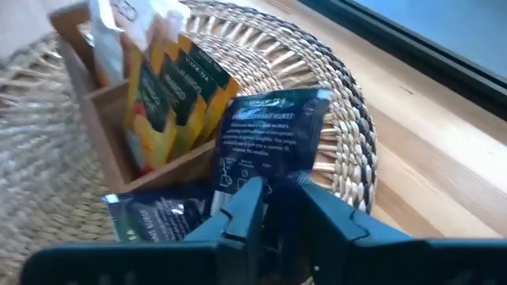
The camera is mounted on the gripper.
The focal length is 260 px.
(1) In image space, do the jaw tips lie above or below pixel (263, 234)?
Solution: above
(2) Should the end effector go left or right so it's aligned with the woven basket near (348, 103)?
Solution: right
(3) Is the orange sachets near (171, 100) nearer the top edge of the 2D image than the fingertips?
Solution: yes
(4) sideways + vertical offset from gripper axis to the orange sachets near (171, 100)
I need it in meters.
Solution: left 0.062 m, up 0.026 m
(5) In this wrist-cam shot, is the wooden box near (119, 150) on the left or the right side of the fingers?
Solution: left
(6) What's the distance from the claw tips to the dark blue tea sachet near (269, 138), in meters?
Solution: 0.021 m
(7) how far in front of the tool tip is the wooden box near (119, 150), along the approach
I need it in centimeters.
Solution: 5.1 cm
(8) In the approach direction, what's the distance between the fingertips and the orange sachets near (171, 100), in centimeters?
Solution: 5.7 cm
